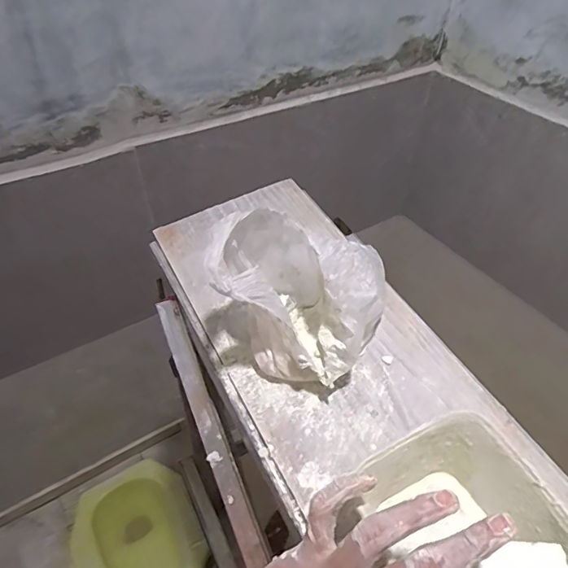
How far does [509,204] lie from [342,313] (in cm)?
95.5

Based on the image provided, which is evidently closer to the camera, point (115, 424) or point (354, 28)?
point (354, 28)

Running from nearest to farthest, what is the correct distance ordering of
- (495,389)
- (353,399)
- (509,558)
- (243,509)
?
1. (509,558)
2. (353,399)
3. (243,509)
4. (495,389)

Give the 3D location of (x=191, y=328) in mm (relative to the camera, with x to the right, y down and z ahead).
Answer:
(-103, 50, 516)

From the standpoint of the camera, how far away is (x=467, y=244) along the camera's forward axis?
4.245 feet

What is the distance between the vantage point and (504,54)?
1065 millimetres

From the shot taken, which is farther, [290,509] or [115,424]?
[115,424]

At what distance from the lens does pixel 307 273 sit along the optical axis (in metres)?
0.469

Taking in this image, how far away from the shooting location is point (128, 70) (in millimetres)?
829

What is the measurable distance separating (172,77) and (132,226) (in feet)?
1.169

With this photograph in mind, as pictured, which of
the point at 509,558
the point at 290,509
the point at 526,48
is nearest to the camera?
the point at 509,558

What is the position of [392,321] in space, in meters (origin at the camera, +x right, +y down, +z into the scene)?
(0.114, 0.039, 0.486)

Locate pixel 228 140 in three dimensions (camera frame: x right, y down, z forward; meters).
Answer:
(-0.123, -0.318, 1.024)

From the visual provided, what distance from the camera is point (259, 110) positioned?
1013mm

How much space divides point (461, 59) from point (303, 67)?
430 millimetres

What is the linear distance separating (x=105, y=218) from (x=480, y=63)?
3.118 ft

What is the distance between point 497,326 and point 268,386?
41.48 inches

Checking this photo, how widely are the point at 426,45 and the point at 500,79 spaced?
0.206 metres

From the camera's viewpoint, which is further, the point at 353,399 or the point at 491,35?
the point at 491,35

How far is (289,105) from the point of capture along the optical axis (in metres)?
1.049

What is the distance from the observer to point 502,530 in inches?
9.67

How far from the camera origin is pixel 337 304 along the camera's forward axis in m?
0.395

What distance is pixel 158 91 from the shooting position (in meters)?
0.884
